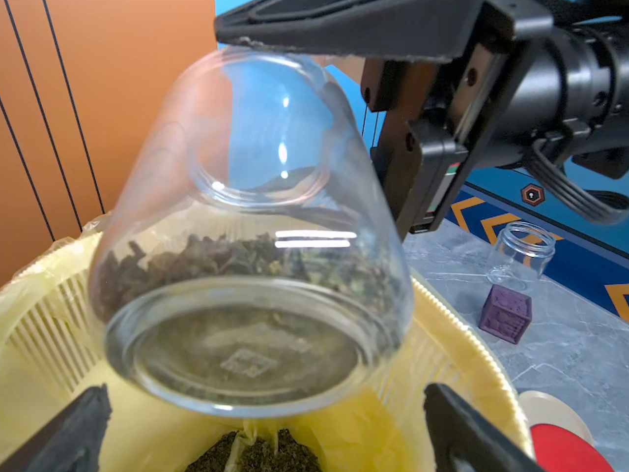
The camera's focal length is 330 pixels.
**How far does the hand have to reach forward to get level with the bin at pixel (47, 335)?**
93 millimeters

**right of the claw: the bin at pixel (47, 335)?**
no

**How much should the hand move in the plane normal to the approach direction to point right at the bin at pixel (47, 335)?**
left 141 millimeters; down 71 millimeters

